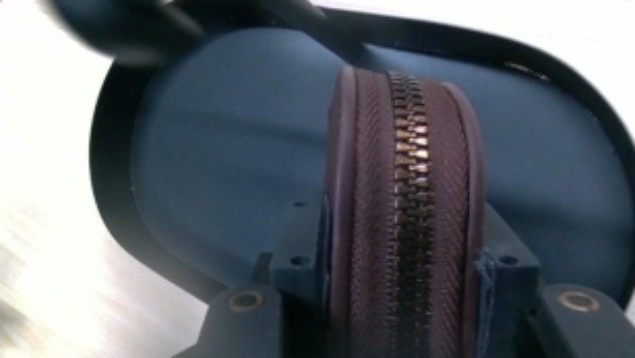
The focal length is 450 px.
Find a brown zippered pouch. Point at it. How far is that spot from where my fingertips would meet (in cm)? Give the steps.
Where the fingertips would meet: pixel (380, 228), depth ≈ 11.2 cm
Brown zippered pouch: pixel (404, 162), depth ≈ 8.3 cm
Ahead = object depth − fingertip depth = 8.3 − 11.2 = -2.9 cm
Right of the fingertips ≈ 0.2 cm
Down from the fingertips ≈ -1.4 cm
Straight-line distance = √(ahead² + right² + down²) = √((-2.9)² + 0.2² + (-1.4)²) = 3.2 cm
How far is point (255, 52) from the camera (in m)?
0.257
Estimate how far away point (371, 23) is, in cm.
20.2
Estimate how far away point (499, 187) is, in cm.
18.8
